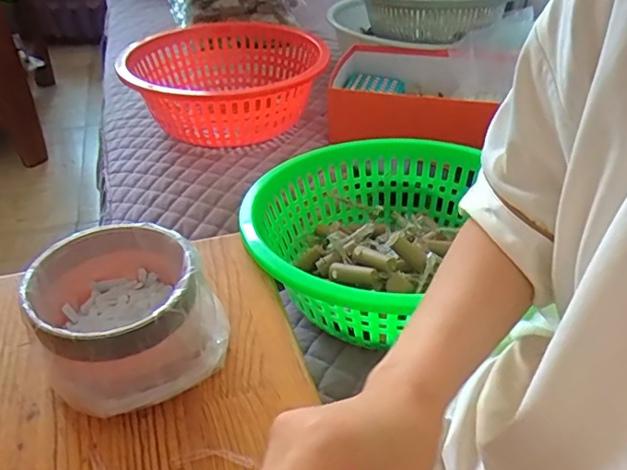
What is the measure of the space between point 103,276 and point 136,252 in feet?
0.120

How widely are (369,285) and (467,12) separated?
21.48 inches

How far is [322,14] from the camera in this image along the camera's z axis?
119.4cm

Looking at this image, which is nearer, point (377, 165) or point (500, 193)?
point (500, 193)

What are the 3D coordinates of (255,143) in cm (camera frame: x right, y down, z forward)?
(-8.9, -14.2, 82.7)

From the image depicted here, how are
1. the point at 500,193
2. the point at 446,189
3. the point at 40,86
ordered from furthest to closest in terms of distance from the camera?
1. the point at 40,86
2. the point at 446,189
3. the point at 500,193

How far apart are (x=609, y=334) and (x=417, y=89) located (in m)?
0.719

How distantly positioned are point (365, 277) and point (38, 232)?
1.163 meters

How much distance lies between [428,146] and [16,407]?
0.521 m

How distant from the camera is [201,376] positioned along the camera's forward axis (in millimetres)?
397

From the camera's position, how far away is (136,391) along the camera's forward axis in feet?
1.219

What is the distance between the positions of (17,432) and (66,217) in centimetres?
119.5

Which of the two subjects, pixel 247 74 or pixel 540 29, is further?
pixel 247 74

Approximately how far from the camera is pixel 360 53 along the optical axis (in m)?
0.891

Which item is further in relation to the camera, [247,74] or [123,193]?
[247,74]

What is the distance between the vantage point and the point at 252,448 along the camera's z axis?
367mm

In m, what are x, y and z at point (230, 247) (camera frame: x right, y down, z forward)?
(-0.081, 0.012, 0.526)

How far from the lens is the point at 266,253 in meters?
0.496

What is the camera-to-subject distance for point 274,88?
731mm

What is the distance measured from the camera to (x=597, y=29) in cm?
24.0

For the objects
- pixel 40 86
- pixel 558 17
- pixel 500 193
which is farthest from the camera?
pixel 40 86

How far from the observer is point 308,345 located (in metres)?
0.548

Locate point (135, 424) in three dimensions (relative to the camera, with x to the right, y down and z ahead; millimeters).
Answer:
(-126, 134, 379)
